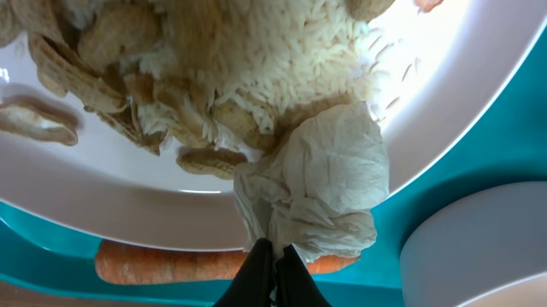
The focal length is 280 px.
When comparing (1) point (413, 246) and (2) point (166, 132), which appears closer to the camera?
(2) point (166, 132)

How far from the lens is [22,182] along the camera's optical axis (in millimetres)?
101

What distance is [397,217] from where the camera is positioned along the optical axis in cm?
14.7

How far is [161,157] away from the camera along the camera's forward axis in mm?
110

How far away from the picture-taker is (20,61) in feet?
0.275

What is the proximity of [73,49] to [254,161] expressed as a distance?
6.5cm

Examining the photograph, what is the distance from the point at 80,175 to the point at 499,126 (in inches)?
6.82

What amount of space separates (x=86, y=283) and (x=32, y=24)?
145 mm

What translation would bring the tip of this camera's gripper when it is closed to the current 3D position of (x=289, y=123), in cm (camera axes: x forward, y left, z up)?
(0.4, -0.6, 4.5)

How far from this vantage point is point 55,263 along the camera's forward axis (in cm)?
15.5

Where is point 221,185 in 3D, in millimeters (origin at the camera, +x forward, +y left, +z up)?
(120, 23, -14)

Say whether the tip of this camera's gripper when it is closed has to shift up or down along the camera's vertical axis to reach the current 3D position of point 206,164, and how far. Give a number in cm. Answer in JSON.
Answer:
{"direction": "up", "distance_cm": 3.0}

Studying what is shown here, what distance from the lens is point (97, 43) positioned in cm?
7.0

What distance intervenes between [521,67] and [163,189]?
0.147 meters

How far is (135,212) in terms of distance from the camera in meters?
0.117

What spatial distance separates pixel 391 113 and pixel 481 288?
0.071 metres

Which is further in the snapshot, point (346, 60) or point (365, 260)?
point (365, 260)

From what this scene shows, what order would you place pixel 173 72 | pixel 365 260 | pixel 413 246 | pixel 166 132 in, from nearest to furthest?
pixel 173 72, pixel 166 132, pixel 413 246, pixel 365 260

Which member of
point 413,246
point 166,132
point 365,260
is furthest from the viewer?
point 365,260

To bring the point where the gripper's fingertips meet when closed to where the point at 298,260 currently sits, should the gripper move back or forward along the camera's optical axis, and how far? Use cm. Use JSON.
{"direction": "back", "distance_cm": 1.9}

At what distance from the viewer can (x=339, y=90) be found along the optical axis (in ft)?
0.308

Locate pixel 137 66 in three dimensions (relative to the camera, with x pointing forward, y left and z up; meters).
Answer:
(0.076, 0.038, 0.024)

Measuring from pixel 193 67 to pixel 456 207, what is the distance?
0.132m

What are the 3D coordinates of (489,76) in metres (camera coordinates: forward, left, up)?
(0.081, -0.063, 0.023)

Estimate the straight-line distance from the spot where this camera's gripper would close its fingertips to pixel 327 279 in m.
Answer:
0.109

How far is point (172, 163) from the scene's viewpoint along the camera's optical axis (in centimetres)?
11.2

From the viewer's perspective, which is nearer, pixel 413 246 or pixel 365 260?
pixel 413 246
